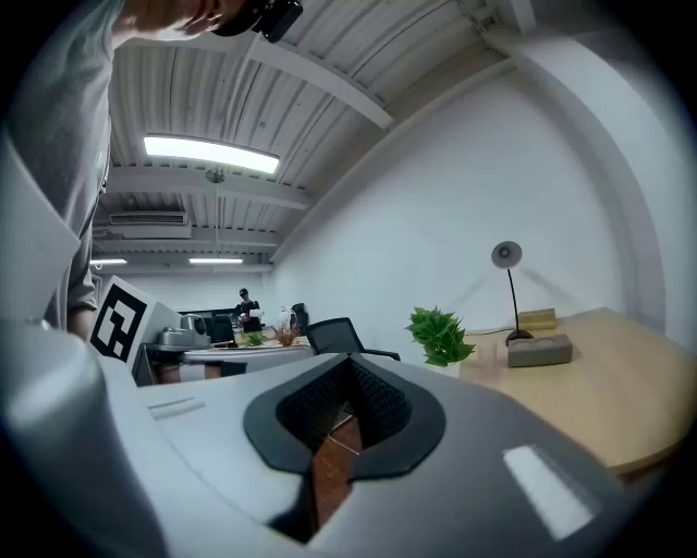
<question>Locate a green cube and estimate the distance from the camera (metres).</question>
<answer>no green cube in this image</answer>
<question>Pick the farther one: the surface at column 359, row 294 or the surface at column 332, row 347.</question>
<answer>the surface at column 359, row 294</answer>
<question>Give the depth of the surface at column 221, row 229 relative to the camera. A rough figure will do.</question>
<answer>about 2.9 meters</answer>
